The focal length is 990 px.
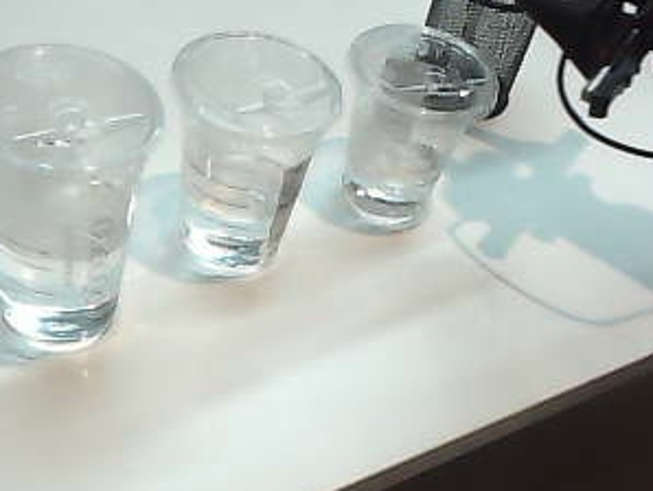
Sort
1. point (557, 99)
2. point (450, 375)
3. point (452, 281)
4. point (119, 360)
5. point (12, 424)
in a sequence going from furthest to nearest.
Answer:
1. point (557, 99)
2. point (452, 281)
3. point (450, 375)
4. point (119, 360)
5. point (12, 424)

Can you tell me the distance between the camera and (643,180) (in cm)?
80.3

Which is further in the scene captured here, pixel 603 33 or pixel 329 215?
pixel 329 215

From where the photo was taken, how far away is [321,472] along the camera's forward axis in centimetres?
53.8

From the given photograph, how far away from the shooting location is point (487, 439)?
596mm

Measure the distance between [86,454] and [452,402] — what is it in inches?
8.64

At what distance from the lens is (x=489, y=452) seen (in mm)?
1421

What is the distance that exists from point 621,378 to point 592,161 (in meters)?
0.216

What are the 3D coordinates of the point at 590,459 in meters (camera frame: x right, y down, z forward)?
(0.387, 0.314, 1.456)

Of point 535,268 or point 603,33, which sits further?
point 535,268

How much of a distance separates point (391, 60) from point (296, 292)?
15.7cm

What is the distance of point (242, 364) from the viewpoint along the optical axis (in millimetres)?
581

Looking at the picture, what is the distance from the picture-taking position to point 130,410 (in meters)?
0.539

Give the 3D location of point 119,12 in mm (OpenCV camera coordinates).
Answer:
(-166, -186, 814)

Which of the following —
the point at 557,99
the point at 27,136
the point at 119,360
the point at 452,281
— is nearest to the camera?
the point at 27,136

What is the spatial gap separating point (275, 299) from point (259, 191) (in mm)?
80

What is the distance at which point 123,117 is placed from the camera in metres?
0.497

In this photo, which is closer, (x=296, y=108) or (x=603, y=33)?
(x=296, y=108)

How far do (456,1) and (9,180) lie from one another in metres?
0.408

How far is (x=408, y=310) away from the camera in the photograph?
644 millimetres

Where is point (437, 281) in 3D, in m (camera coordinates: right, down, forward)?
(0.074, 0.024, 0.669)

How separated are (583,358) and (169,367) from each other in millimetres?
269

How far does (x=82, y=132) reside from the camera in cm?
48.5
